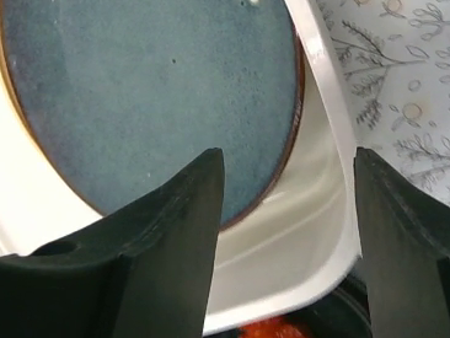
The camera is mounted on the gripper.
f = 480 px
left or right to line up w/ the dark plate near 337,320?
right
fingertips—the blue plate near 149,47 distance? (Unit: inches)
5.9 inches
